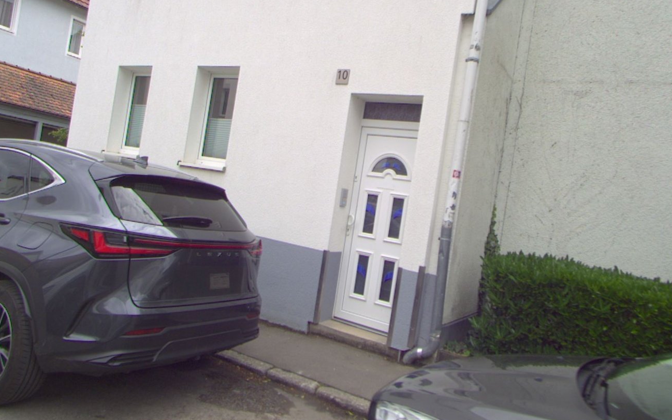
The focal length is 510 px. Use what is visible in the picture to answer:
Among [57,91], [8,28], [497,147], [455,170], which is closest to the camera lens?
[455,170]

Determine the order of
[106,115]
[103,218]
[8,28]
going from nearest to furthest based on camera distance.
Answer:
[103,218] < [106,115] < [8,28]

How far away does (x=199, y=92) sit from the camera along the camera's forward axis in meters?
6.76

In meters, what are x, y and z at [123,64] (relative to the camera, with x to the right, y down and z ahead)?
(-3.09, -2.04, 7.49)

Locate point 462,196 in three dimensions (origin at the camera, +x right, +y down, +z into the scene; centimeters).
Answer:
(120, -13, 481)

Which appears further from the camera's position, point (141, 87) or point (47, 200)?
point (141, 87)

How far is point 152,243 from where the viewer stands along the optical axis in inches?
124

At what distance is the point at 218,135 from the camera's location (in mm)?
6943

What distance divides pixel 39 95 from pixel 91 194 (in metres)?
13.8

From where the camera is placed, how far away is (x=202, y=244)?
346cm

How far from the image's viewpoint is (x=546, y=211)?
5604 millimetres

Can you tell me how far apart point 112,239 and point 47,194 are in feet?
2.25

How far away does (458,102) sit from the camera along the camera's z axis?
4.90 meters

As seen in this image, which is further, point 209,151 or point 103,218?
point 209,151

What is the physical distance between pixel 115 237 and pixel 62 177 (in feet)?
2.47

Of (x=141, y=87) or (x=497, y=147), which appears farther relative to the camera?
(x=141, y=87)

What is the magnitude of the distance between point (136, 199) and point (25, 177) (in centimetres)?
92

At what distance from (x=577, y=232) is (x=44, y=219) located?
4932mm

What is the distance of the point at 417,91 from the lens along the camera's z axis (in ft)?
16.4

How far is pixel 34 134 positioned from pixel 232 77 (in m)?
13.6

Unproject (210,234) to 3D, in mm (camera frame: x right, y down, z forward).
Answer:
(-848, 158, 3501)

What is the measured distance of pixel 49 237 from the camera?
10.4ft

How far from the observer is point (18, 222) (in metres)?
3.31
